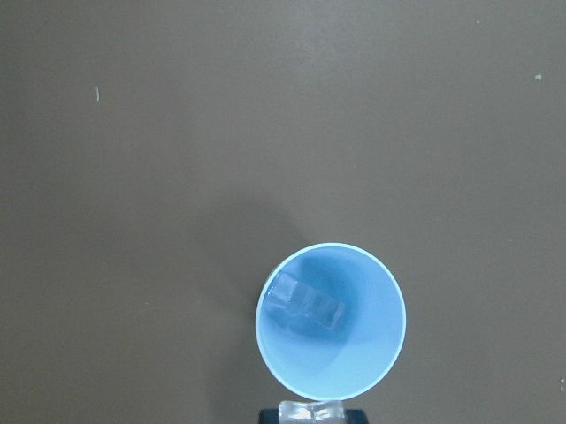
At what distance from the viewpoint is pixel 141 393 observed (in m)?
0.267

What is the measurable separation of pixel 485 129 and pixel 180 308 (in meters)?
0.259

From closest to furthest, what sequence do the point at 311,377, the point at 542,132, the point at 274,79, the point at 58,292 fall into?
the point at 311,377 → the point at 58,292 → the point at 274,79 → the point at 542,132

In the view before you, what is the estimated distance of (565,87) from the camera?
0.325 m

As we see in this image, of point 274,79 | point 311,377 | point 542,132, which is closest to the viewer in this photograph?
point 311,377

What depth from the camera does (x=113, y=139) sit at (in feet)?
0.900

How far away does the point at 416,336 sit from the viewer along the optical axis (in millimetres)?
295

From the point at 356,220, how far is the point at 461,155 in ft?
0.313

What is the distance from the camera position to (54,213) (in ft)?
0.874

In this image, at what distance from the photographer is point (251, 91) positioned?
0.950 ft

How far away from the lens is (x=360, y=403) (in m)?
0.286

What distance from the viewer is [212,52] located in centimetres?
28.7

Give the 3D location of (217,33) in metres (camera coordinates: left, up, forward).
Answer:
(0.047, 0.127, 0.289)

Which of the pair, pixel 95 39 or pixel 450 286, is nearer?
pixel 95 39

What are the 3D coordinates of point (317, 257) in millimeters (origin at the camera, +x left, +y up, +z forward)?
(-23, -29, 275)

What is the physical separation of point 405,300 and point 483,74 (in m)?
0.183

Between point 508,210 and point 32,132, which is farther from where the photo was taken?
point 508,210

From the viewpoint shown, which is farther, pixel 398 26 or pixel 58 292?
pixel 398 26

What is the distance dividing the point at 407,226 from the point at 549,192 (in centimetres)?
12.0

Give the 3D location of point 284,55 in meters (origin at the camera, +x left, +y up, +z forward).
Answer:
(-0.001, 0.114, 0.294)

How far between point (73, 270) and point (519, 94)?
0.348 metres

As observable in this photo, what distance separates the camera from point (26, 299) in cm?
26.1

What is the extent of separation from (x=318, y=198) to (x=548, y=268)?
187 millimetres
